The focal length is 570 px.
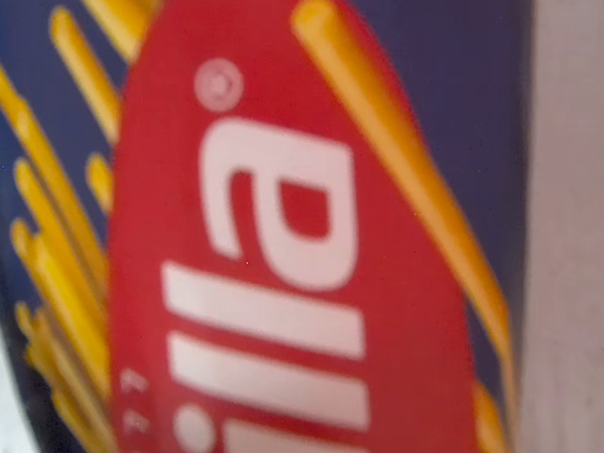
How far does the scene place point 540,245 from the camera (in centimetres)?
9.6

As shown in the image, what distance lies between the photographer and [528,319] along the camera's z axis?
99mm

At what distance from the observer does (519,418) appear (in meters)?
0.102

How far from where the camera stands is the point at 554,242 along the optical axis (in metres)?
0.096

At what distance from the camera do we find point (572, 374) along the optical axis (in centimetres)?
10.0

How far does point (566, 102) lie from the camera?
0.303ft

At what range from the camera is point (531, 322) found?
0.099 m

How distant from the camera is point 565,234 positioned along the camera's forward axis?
0.096 meters
